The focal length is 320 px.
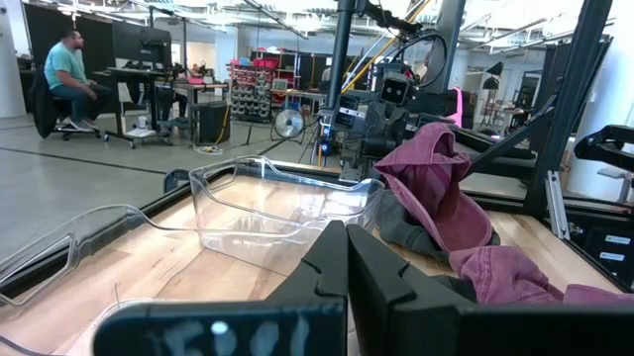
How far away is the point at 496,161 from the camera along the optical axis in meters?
0.746

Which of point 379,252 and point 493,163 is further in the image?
point 493,163

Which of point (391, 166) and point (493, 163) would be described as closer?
point (391, 166)

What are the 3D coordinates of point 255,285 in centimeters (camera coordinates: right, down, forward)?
(-7.3, 11.8, 36.3)

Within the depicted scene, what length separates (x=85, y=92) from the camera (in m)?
3.535

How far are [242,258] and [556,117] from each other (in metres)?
0.661

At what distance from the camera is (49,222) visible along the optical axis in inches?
78.21

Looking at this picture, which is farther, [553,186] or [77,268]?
[553,186]

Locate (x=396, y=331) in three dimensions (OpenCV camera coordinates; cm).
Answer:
(1.4, 2.8, 5.9)

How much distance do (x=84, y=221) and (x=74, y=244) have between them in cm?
4.8

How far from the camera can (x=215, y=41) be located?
4.849 metres

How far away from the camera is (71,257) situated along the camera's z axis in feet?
1.186

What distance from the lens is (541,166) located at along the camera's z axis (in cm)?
67.4

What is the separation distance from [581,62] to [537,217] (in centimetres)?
31.4

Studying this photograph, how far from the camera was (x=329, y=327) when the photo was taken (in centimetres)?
3.6

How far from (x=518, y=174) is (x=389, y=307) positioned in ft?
2.704

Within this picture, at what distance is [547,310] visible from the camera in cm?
3.6
